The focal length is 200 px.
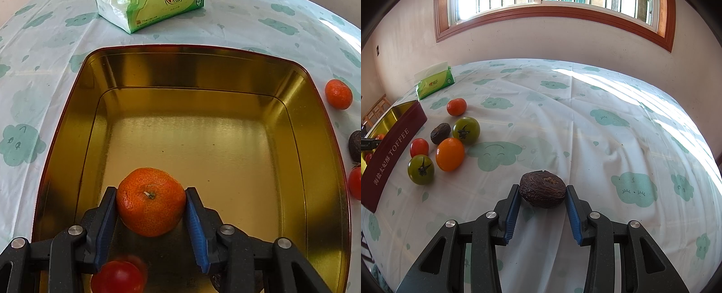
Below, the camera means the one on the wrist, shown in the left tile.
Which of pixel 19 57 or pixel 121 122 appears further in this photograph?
pixel 19 57

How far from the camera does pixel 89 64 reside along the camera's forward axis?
0.124 metres

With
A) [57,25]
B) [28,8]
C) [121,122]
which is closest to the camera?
[121,122]

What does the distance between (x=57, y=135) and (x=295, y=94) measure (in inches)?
7.19

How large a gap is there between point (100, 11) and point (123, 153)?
0.745 ft

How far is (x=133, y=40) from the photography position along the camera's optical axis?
20.4 centimetres

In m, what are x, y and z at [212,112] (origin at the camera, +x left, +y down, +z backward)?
(-0.027, -0.028, -0.164)

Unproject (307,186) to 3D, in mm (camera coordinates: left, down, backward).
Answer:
(-105, 32, -136)

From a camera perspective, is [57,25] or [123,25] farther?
[57,25]

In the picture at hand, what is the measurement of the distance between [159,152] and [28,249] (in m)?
0.109

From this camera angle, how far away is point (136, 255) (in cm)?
11.5

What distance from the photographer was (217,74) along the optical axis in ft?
0.509

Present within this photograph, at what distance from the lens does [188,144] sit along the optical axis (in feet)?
0.495

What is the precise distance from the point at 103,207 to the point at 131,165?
53mm

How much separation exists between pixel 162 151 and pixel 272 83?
0.114 metres

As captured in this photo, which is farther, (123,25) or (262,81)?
(123,25)

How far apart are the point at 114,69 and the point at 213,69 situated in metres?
0.079

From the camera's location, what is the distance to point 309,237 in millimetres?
120

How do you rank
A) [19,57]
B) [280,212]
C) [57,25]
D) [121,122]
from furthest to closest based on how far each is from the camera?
[57,25]
[19,57]
[121,122]
[280,212]

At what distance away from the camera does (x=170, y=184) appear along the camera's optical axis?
106 mm

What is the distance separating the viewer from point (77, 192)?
126mm

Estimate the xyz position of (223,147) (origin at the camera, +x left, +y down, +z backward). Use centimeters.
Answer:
(-3.3, 0.1, -15.2)

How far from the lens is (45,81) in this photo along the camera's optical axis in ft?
0.570
